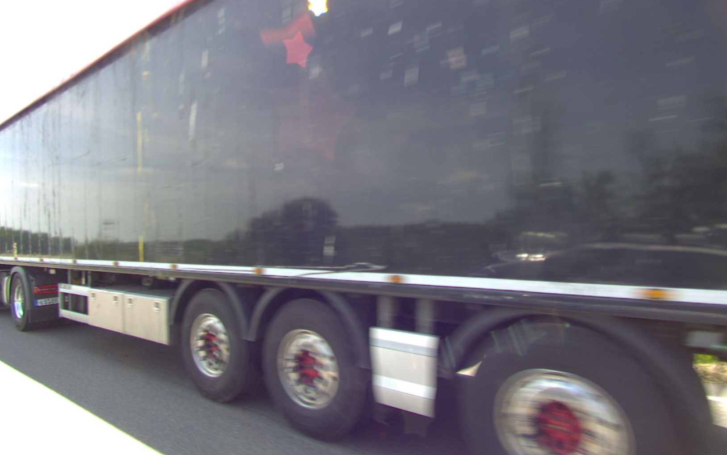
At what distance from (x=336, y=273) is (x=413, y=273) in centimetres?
63

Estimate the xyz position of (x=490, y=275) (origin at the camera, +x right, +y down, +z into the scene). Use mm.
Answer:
(669, 250, 2405)

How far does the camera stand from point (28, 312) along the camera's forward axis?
24.3ft

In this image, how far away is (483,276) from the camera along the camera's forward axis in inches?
94.8

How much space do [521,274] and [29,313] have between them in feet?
32.6

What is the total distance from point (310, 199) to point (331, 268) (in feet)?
1.70

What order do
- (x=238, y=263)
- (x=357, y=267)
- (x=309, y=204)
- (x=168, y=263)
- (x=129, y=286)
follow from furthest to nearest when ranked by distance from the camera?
(x=129, y=286) → (x=168, y=263) → (x=238, y=263) → (x=309, y=204) → (x=357, y=267)

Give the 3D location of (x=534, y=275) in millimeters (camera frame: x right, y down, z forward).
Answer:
(843, 233, 2260)

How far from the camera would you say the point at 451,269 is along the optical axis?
2.52 metres

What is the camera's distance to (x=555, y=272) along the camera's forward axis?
2237 millimetres

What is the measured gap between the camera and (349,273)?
9.75 ft

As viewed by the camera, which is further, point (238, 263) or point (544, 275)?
point (238, 263)

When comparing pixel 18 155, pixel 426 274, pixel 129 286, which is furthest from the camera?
pixel 18 155

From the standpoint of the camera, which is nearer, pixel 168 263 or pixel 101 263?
pixel 168 263

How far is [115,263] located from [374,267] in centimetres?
383

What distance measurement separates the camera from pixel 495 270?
242cm

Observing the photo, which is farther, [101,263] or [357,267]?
[101,263]

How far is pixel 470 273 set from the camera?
244cm

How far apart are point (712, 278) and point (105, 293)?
674 centimetres

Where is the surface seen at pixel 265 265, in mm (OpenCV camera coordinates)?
(-773, 290, 3477)

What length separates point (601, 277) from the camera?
6.99ft

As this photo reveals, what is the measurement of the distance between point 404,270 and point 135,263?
352 centimetres

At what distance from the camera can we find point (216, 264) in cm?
379
